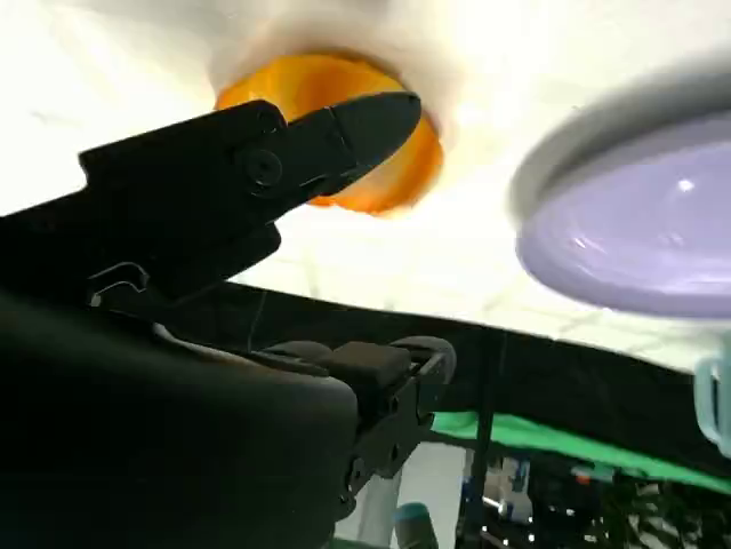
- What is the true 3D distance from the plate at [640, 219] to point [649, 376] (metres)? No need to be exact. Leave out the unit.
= 0.73
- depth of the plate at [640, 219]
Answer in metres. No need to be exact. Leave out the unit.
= 0.23
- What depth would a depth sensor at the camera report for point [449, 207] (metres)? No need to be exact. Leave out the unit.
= 0.27
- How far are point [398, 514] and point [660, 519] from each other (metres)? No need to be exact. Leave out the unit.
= 3.11
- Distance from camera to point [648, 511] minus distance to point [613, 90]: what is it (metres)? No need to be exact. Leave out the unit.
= 3.19
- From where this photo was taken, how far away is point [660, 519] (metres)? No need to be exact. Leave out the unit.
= 3.32
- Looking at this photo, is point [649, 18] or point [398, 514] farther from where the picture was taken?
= point [398, 514]
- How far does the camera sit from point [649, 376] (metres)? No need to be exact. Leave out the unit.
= 0.82
